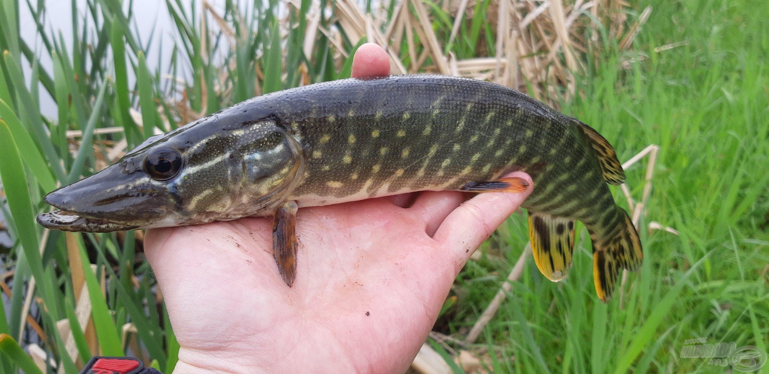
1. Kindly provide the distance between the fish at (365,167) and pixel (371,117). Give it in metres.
roughly 0.019 m
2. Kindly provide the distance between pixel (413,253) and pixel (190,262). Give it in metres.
roughly 0.079 m
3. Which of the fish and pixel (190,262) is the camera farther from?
the fish
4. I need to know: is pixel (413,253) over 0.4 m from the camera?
no
